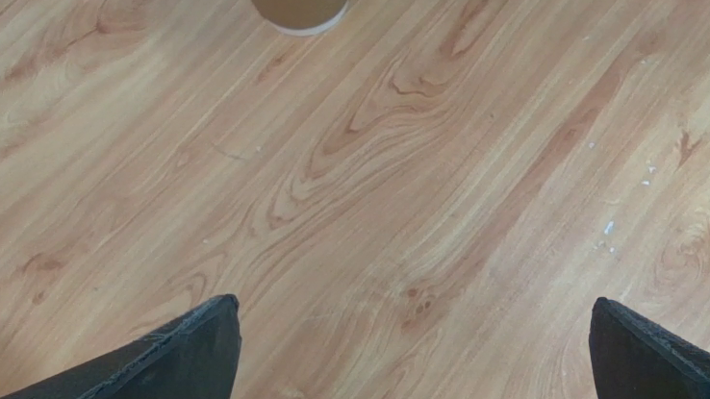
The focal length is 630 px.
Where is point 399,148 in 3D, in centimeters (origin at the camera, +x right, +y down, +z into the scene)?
(2.9, -3.1, 39.4)

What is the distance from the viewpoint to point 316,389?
35.5 cm

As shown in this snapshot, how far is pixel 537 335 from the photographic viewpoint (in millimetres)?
352

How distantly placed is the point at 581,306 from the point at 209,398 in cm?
28.0

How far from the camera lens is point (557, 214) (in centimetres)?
37.2

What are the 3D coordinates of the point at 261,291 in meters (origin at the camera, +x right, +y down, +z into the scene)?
(-0.054, 0.055, 0.375)

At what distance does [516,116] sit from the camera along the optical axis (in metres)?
0.393

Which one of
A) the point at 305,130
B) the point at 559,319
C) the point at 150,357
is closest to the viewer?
the point at 150,357

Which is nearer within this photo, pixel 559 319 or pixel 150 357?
pixel 150 357

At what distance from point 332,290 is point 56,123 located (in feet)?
0.684

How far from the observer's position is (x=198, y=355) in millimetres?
122

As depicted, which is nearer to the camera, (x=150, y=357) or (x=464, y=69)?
(x=150, y=357)

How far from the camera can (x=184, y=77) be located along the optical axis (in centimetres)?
42.1

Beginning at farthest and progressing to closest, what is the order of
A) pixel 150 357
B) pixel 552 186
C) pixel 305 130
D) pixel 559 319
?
pixel 305 130 → pixel 552 186 → pixel 559 319 → pixel 150 357

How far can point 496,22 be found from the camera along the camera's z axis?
1.358 ft

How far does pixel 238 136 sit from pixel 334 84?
0.228 feet

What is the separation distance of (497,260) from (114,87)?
0.880 feet

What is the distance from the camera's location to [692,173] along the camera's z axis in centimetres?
37.2

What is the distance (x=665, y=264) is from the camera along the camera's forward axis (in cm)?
35.7

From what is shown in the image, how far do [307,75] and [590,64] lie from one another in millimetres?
184

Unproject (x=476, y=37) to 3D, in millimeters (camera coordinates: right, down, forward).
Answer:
(81, -106, 412)

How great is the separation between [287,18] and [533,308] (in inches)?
9.09
